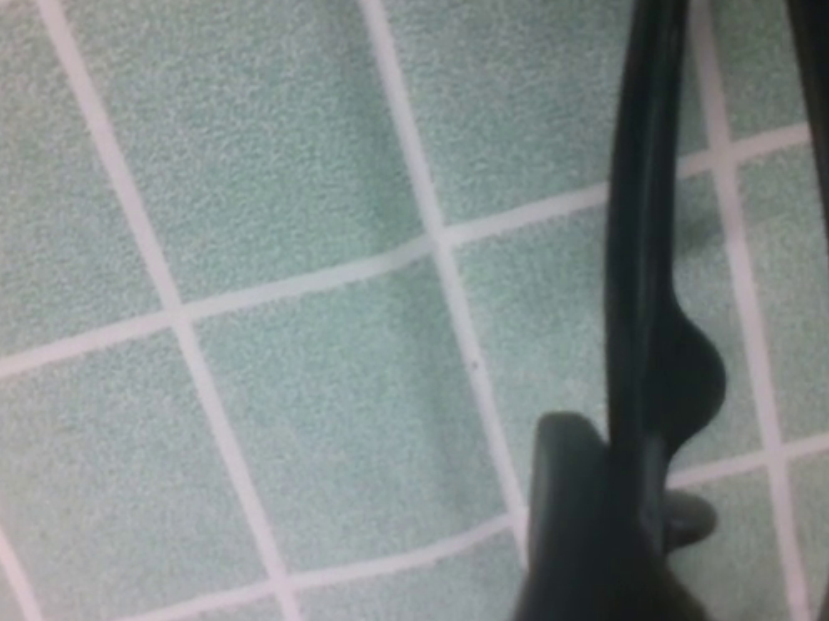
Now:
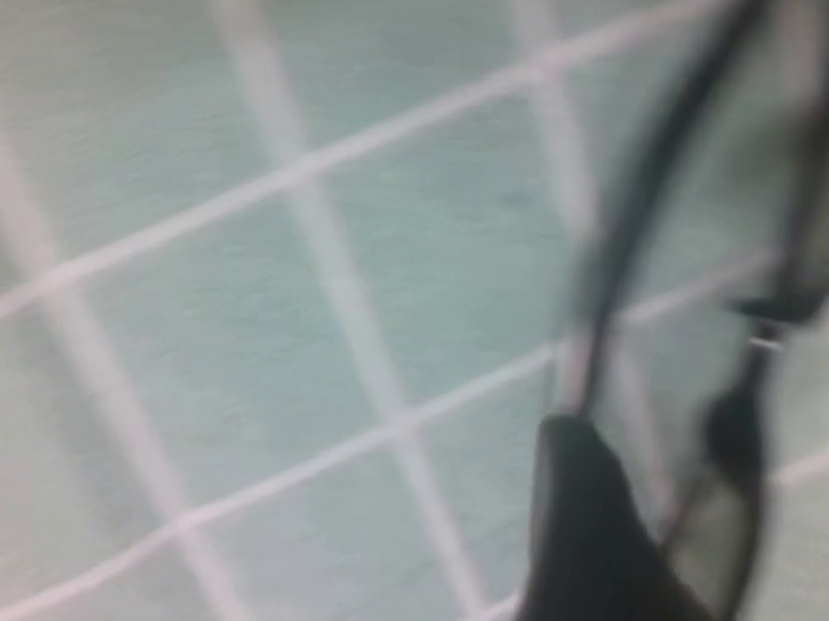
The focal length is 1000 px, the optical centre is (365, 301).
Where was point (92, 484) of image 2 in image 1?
[445, 458]
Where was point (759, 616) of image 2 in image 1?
out of view
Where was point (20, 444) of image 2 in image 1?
[386, 403]
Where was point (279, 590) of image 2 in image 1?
hidden
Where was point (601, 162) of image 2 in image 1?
out of view
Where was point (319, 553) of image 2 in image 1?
hidden
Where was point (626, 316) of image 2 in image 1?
out of view
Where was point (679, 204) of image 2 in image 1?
out of view
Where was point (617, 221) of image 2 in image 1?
out of view
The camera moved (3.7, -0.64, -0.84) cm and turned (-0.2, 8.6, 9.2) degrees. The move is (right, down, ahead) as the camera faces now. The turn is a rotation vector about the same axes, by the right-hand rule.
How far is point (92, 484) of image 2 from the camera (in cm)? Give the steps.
Same point in image 1: (445, 458)
Lens distortion: small
Corrected for the turn = (445, 458) rotated by (0.2, -8.6, -9.2) degrees = (319, 451)
Parallax in x = 319 - 92 = 227 px
Pixels from centre = 319 - 365 = -46 px
Depth = (focal length * move right - pixels from centre * move ahead) / parallax = (1000 * 3.7 - (-46) * (-0.84)) / 227 = (3700 - 38.64) / 227 = 3661.36 / 227 = 16.1 cm
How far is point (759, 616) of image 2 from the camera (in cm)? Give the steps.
Same point in image 1: out of view, so can't triangulate
Depth ~ 20.6 cm
